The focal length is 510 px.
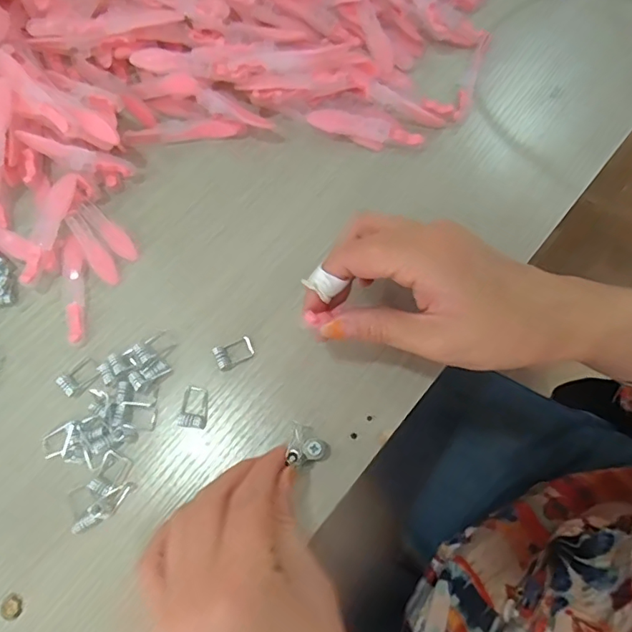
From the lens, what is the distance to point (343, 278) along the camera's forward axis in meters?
0.25

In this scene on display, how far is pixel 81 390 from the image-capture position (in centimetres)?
30.0

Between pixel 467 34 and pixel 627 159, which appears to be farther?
pixel 627 159

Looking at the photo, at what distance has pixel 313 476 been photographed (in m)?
0.28

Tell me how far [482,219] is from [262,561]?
252mm

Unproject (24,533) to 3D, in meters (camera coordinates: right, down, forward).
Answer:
(-0.160, 0.119, 0.278)

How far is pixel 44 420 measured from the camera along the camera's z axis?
11.61 inches

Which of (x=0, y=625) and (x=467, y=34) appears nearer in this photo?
(x=0, y=625)

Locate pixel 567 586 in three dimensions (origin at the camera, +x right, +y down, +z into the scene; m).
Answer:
(0.133, 0.143, 0.279)

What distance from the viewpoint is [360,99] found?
1.151ft

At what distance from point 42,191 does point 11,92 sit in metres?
0.06

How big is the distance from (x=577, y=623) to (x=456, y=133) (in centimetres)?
29.2

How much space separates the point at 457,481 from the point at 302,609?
0.28 metres

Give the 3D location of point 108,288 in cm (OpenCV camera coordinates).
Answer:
(-13.4, -1.8, 32.3)

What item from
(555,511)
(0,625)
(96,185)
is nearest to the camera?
(0,625)

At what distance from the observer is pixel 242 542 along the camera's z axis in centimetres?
21.3

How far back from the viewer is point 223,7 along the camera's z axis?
356 mm

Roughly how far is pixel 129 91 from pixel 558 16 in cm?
33.6

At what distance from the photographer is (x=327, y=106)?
351 mm

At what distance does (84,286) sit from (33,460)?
0.11m

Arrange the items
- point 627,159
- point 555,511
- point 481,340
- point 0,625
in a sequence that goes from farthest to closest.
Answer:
point 627,159 > point 555,511 > point 0,625 > point 481,340

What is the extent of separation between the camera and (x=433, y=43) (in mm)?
367

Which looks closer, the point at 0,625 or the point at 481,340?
the point at 481,340
